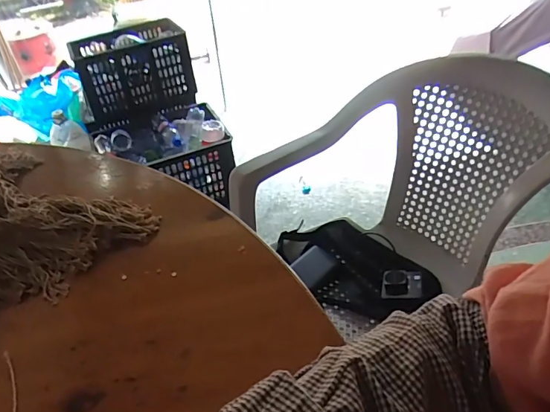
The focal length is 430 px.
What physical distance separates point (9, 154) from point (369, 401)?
617 millimetres

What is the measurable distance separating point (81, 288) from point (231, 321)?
0.17 metres

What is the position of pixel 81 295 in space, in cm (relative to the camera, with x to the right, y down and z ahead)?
(-20.4, 9.5, 44.1)

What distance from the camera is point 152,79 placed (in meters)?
1.61

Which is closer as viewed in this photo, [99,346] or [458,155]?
[99,346]

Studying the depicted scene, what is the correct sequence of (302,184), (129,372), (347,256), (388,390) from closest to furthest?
(388,390) < (129,372) < (347,256) < (302,184)

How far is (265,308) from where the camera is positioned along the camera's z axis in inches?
16.32

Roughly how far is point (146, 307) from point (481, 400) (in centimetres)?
29.6

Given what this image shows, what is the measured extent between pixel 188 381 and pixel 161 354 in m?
0.04

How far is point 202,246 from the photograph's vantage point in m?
0.48

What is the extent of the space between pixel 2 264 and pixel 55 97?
5.438ft

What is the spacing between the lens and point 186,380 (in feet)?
1.20

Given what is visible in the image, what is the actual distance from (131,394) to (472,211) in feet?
2.31

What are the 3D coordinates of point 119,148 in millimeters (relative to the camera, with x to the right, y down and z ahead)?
(-551, -204, 1493)

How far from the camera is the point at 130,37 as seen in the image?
1.67m

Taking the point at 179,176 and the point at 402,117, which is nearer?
the point at 402,117

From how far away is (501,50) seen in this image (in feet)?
6.40

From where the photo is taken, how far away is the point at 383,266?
0.92 metres

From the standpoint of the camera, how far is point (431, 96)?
843mm

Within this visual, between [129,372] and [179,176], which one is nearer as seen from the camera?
[129,372]

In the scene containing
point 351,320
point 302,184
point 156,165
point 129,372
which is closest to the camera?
point 129,372

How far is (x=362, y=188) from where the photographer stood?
1.74m

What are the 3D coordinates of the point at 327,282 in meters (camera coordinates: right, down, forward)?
(0.107, 0.157, 0.901)
